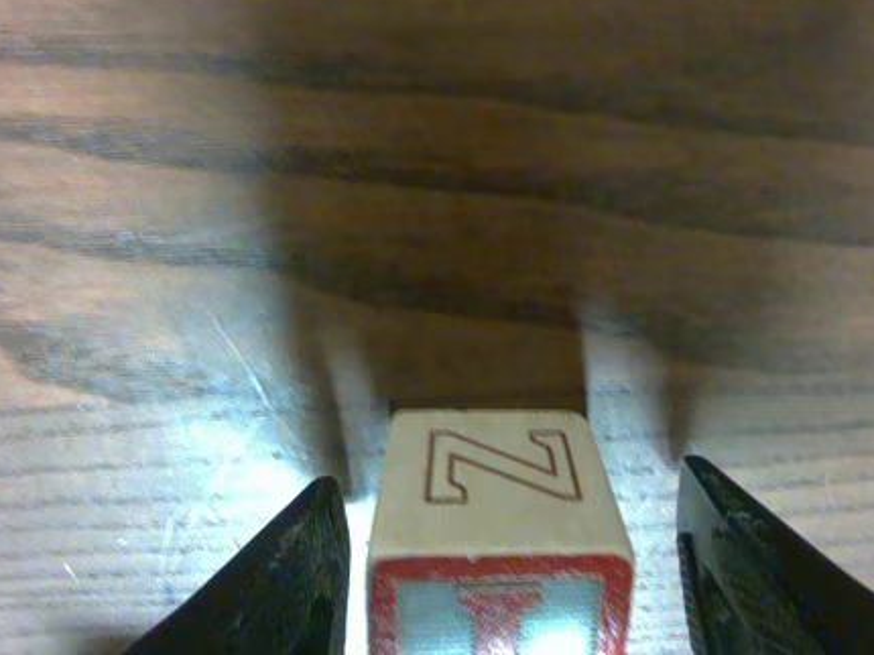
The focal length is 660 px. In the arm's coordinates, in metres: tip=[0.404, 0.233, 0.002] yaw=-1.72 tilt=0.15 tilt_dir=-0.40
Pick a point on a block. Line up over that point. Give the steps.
Block: pixel (503, 562)
Where the gripper would land: (492, 528)
Gap right in the picture ~ 0.000 m
Gap up in the picture ~ 0.010 m (measured in the arm's xy plane; from this camera angle, the point appears below the landing spot)
Picture right, in the arm's axes = (cos(yaw), sin(yaw)) = (cos(-1.72), sin(-1.72)) = (-0.149, -0.989)
Picture up, in the arm's axes = (-sin(yaw), cos(yaw)) = (0.989, -0.149)
Move = gap right * picture right + gap up * picture up = 0.000 * (-0.149, -0.989) + 0.010 * (0.989, -0.149) = (0.010, -0.001) m
New position = tip + move = (0.404, 0.233) + (0.010, -0.001) = (0.414, 0.232) m
Length of the move = sqrt(0.010**2 + (-0.001)**2) = 0.010 m
Lined up before moving (within 0.02 m)? 0.010 < 0.02, so yes
